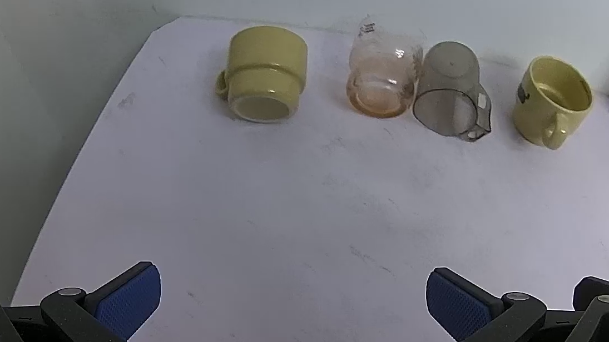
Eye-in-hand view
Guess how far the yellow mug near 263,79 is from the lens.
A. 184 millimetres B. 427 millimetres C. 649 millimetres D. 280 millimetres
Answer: B
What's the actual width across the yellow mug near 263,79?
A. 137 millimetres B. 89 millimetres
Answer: B
